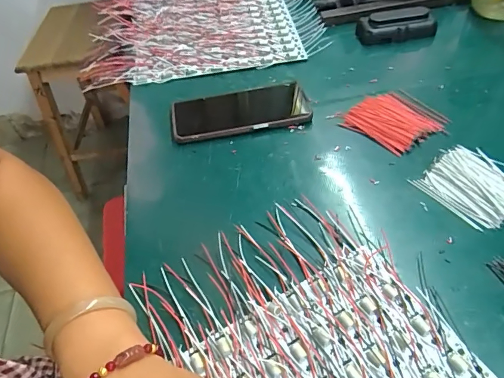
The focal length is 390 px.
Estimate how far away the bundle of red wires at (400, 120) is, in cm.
44.6
